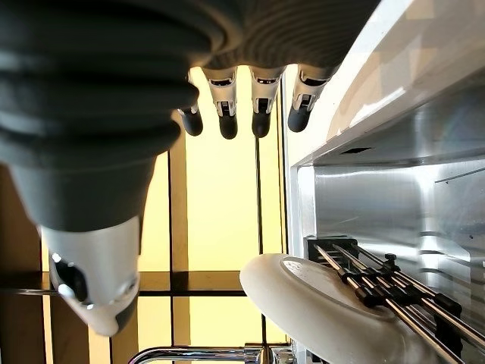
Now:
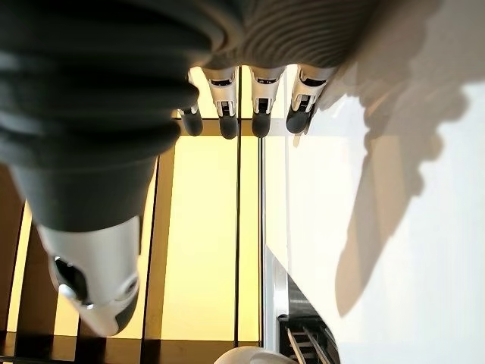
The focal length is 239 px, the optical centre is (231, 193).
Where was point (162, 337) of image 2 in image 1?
[189, 268]
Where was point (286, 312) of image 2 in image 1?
[314, 233]
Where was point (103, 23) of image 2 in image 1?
on the gripper
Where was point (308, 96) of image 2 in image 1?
on the gripper
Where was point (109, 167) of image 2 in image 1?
on the gripper
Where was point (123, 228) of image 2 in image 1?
on the gripper
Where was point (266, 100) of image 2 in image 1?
on the gripper
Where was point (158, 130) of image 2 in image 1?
on the gripper
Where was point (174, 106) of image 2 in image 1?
on the gripper
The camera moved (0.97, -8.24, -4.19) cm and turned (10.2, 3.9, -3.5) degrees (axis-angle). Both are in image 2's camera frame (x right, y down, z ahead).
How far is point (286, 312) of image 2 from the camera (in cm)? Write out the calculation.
Match in image 1: (314, 233)
Lens distortion: small
Without the rotation = (314, 233) rotated by (-10.2, -3.9, 3.5) degrees = (296, 282)
Parallax in y = 282 - 312 = -30 px
Pixels from centre = 282 - 193 = 89 px
Depth = (focal length * move down - pixels from centre * move ahead) / parallax = (239 * (-8.24) - 89 * (-4.19)) / (-30) = (-1969.36 - (-372.91)) / (-30) = -1596.45 / (-30) = 53.2 cm
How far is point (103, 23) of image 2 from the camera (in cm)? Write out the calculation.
Match in image 1: it moves with the camera, so can't triangulate
Depth: about 4.2 cm
